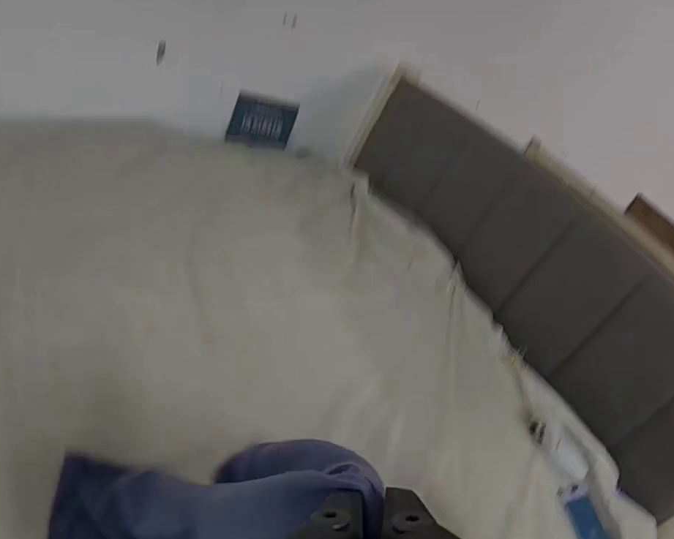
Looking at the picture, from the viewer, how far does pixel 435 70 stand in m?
1.182

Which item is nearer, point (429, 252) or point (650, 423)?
point (650, 423)

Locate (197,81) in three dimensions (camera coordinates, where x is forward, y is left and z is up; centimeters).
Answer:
(91.7, 34.3, 45.9)

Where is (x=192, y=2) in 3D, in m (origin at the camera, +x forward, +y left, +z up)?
(0.785, 0.333, 0.603)

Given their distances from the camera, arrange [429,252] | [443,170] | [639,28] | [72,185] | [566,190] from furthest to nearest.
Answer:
[639,28] → [443,170] → [429,252] → [566,190] → [72,185]

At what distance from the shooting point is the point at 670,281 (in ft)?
1.578

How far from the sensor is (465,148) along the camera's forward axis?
0.835 m

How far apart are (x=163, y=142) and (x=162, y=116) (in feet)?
0.491

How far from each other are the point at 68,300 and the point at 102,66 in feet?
2.141

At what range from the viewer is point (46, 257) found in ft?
1.482

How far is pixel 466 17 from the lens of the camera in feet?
3.548

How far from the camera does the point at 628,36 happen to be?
135.4 cm

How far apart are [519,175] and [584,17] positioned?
1112 millimetres

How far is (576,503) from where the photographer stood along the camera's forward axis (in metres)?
0.457

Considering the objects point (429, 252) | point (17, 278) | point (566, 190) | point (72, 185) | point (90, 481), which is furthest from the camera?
point (429, 252)

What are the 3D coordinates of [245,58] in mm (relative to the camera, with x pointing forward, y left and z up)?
(933, 231, 520)

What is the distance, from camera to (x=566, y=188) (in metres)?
0.648

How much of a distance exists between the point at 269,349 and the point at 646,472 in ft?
1.982

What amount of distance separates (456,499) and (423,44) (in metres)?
1.163

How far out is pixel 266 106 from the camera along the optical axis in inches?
41.17

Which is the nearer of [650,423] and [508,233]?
[650,423]

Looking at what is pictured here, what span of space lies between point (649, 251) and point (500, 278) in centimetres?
28.1

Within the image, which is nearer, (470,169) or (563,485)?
(563,485)
